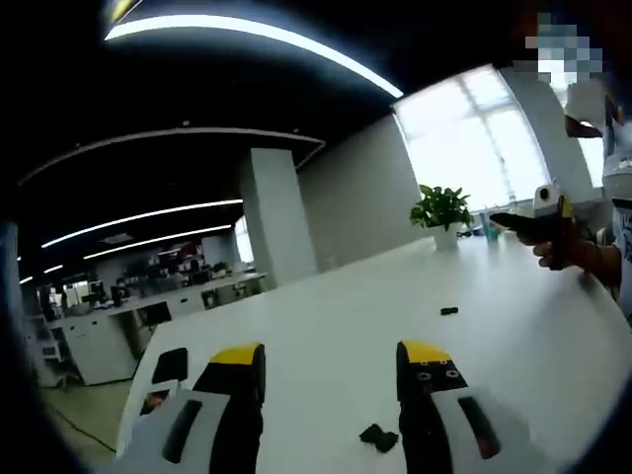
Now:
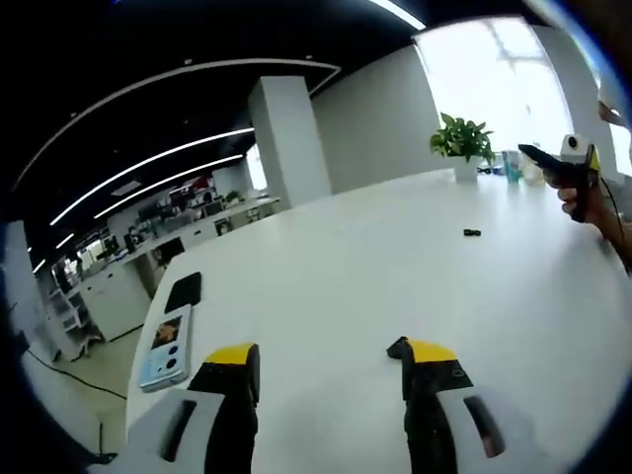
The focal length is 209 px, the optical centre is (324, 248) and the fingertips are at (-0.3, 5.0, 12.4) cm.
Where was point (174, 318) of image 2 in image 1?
[161, 390]
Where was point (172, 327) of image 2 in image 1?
[160, 398]
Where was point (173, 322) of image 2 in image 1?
[160, 394]
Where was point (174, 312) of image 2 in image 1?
[161, 385]
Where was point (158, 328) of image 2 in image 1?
[146, 395]
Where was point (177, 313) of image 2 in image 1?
[164, 386]
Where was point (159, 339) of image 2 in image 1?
[147, 406]
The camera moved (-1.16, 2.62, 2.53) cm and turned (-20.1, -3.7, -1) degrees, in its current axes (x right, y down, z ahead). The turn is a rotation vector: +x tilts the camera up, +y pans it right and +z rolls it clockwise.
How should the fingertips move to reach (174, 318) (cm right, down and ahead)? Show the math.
In image 1: (161, 390)
Lens distortion: too large to triangulate
Depth by eye ≈ 23.1 cm
Right of the camera ≈ -21.7 cm
Down from the camera ≈ 10.1 cm
Offset = (right, down, depth) - fingertips = (-21.7, 10.1, 23.1) - (-0.3, 5.0, 12.4) = (-21.4, 5.1, 10.7) cm
Would closing now pinch that exact spot? no
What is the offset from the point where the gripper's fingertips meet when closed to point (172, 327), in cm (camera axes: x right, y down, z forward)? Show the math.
In image 1: (160, 398)
Lens distortion: too large to triangulate
Depth by eye ≈ 20.9 cm
Right of the camera ≈ -20.3 cm
Down from the camera ≈ 10.5 cm
Offset = (right, down, depth) - fingertips = (-20.3, 10.5, 20.9) - (-0.3, 5.0, 12.4) = (-20.0, 5.5, 8.5) cm
Would closing now pinch that exact spot? no
